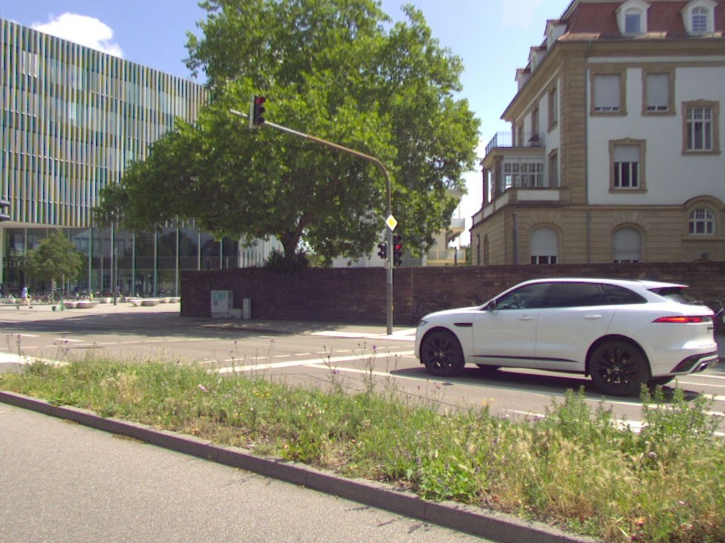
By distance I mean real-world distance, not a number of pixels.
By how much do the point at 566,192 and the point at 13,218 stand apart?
54734 mm

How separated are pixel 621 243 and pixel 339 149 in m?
22.9

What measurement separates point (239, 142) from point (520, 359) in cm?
1740

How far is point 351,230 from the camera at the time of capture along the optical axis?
94.9 feet

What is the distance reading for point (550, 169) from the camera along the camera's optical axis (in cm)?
4033

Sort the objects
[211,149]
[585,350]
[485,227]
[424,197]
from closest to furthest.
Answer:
[585,350] → [211,149] → [424,197] → [485,227]

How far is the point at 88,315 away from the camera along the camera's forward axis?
3634 cm

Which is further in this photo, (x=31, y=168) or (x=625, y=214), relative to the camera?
(x=31, y=168)

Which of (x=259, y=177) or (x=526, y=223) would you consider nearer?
(x=259, y=177)

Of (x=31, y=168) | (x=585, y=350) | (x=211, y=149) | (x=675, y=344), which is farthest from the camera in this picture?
(x=31, y=168)

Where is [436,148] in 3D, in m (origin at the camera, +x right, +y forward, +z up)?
(3.10, 26.59, 5.00)

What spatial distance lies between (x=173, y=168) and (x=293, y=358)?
15.0 m

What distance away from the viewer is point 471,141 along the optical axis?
95.9ft

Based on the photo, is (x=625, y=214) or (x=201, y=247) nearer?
(x=625, y=214)

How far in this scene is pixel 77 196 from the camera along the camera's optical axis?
69.4 meters

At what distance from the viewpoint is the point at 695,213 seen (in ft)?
120

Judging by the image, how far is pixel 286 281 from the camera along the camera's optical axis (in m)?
29.0

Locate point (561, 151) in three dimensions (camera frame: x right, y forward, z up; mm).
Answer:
(11521, 37129, 6748)

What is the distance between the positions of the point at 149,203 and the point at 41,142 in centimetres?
4913

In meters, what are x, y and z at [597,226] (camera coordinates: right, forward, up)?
(13.29, 36.39, 2.50)

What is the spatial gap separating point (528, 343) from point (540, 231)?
93.4ft

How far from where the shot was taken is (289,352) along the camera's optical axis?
14727 mm

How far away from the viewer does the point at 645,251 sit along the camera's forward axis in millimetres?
36517
